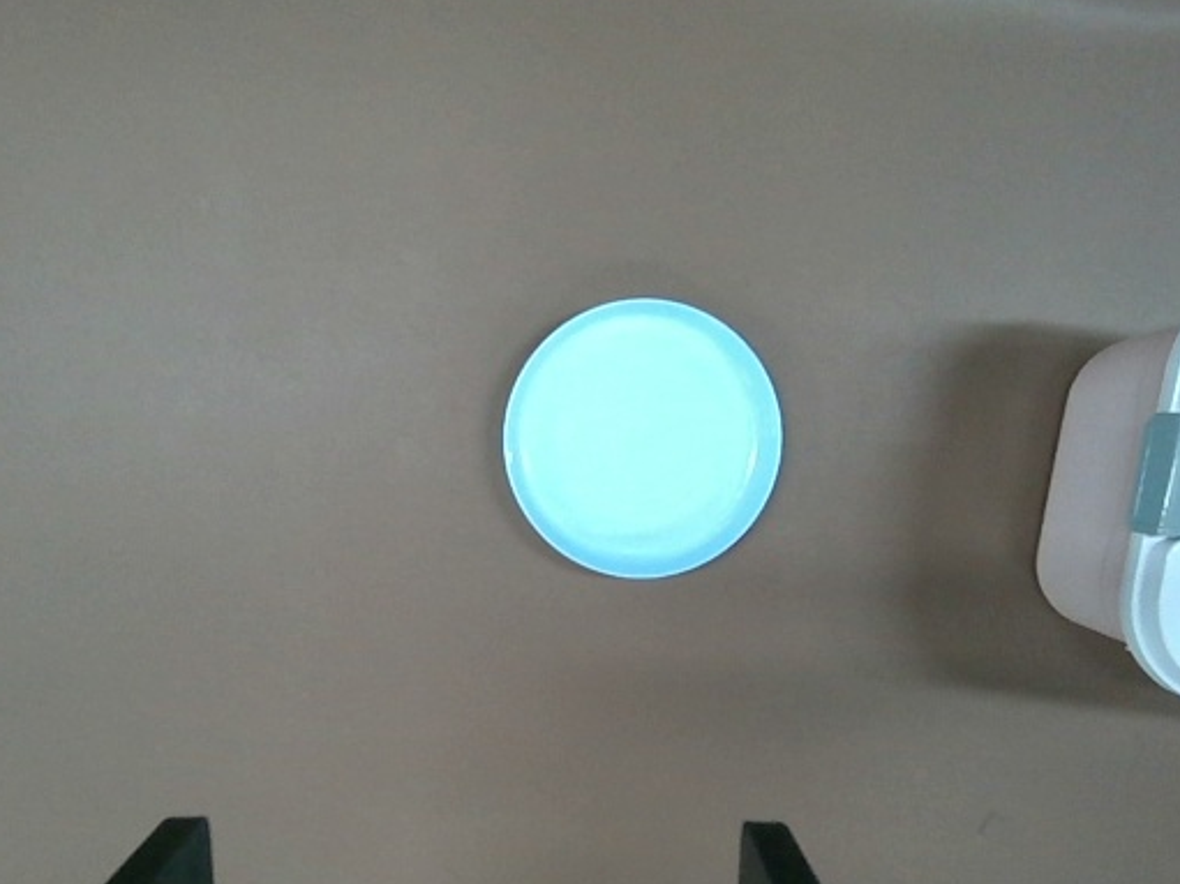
The blue plate is roughly 18.6 centimetres across.
The blue plate sits 60.8 centimetres from the camera.
